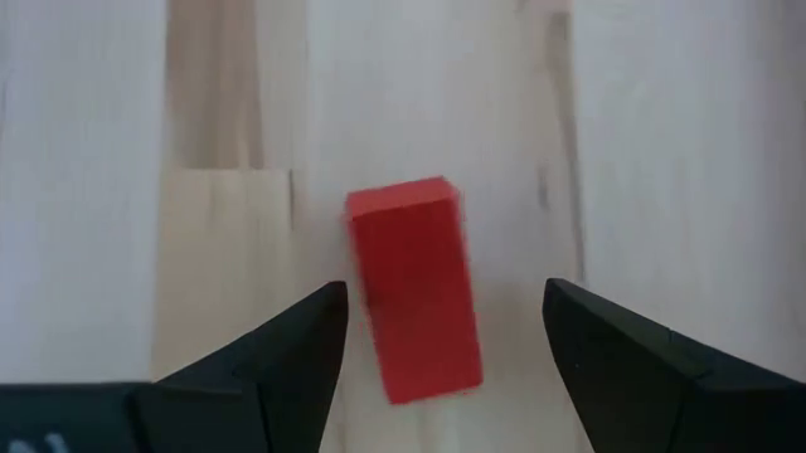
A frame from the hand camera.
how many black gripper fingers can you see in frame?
There are two black gripper fingers in view.
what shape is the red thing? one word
Cuboid
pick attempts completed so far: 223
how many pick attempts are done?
223 pick attempts
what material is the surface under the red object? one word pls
Wood
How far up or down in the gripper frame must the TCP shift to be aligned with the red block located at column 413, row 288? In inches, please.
up: 0.3
